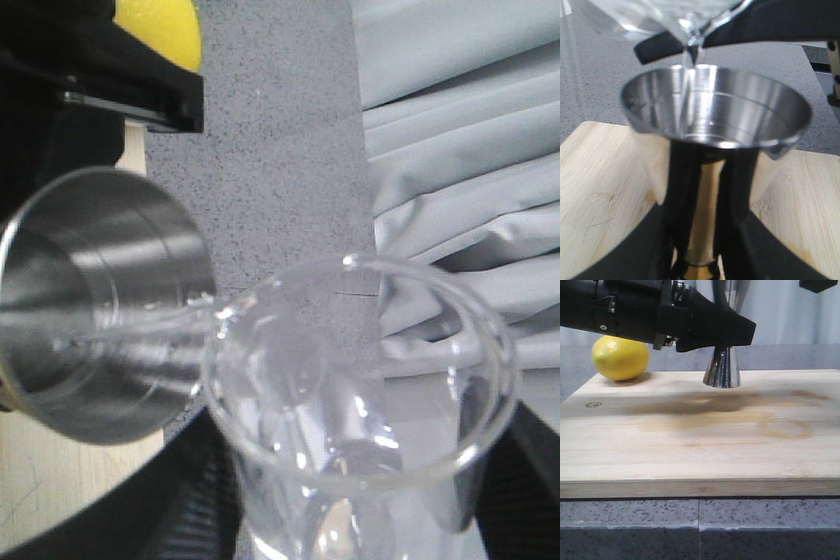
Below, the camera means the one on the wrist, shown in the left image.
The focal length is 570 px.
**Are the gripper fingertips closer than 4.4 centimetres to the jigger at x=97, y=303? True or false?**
false

